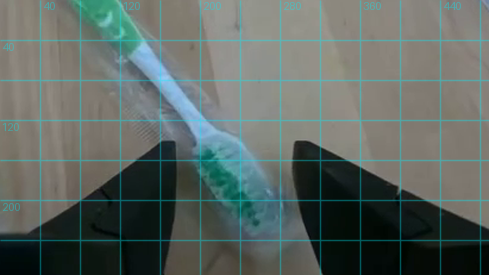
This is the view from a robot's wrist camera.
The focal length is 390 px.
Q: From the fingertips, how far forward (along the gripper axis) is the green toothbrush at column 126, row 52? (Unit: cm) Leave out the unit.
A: 2.0
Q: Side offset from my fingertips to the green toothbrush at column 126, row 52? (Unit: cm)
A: left: 3.2
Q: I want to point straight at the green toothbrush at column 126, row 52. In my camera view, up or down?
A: up
